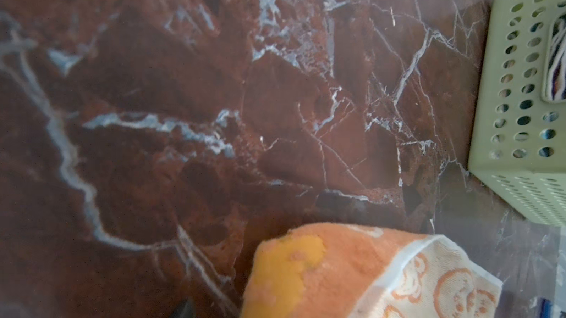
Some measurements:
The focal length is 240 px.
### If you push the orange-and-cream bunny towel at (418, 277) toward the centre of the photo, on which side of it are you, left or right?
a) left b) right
b)

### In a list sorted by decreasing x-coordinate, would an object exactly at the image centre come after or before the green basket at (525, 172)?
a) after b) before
a)

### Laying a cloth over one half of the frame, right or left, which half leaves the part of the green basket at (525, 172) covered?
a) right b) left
a)

